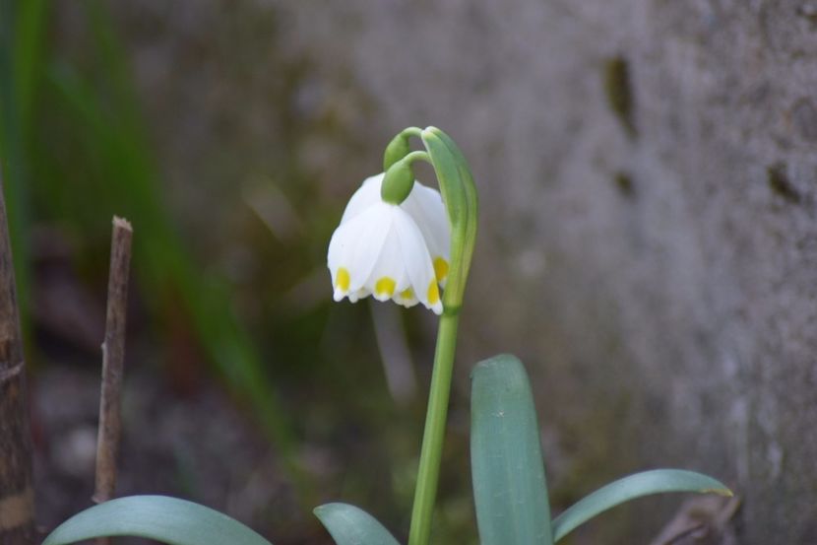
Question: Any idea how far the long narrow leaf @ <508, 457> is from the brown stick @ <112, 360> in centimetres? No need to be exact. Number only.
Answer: 10

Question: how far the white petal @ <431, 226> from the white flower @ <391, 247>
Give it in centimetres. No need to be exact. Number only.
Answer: 2

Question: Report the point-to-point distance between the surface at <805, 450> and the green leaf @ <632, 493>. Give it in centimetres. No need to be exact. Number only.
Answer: 7

